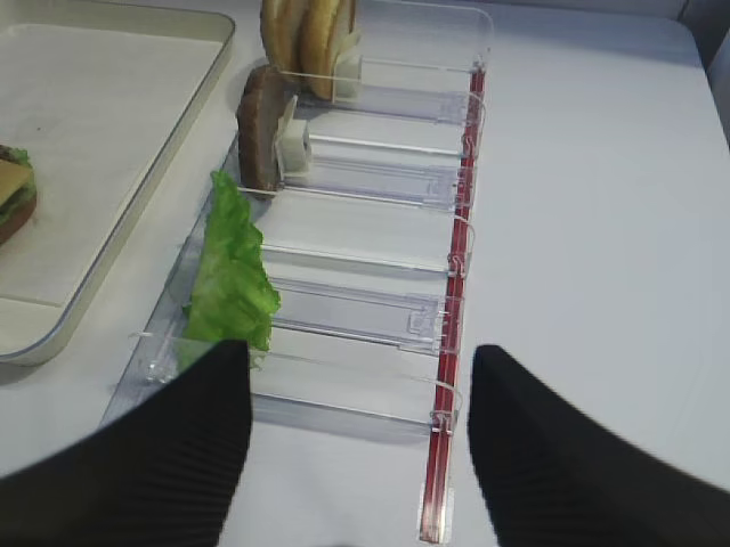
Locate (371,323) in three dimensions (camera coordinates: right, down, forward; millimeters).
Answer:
(2, 42, 348)

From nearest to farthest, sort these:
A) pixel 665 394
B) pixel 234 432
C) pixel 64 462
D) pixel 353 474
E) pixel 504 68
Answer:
pixel 64 462
pixel 234 432
pixel 353 474
pixel 665 394
pixel 504 68

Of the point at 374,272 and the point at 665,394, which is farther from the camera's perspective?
the point at 374,272

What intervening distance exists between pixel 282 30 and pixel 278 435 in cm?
28.8

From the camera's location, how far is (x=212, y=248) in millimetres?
294

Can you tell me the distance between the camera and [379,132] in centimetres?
45.8

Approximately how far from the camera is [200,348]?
1.002 ft

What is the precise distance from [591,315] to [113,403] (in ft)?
0.950

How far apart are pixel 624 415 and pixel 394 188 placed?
0.215 metres

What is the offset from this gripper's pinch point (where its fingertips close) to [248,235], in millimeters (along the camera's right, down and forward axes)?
(-58, -35, 150)

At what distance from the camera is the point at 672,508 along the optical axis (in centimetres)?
6.0

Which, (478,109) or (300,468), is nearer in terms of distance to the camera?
(300,468)

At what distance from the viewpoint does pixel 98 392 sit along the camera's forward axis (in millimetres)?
322

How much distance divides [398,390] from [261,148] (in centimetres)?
16.9

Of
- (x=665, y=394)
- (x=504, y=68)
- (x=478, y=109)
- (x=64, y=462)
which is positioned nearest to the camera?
(x=64, y=462)

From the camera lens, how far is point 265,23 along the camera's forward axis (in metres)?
0.415

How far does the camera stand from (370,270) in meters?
0.372

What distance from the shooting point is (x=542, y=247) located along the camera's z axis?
15.12 inches

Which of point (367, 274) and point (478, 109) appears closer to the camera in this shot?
point (367, 274)

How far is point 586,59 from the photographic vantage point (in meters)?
0.517

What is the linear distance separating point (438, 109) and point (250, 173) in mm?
197

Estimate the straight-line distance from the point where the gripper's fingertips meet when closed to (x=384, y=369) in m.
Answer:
0.211

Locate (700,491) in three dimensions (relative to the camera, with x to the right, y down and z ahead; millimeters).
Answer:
(39, 28, 66)

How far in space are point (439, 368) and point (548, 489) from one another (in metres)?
0.255

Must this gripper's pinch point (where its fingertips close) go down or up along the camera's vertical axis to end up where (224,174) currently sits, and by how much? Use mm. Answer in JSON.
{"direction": "up", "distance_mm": 68}

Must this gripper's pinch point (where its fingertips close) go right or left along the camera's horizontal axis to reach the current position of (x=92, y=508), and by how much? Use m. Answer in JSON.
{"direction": "left", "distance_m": 0.028}

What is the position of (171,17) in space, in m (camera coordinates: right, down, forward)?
(-0.186, -0.226, 0.532)
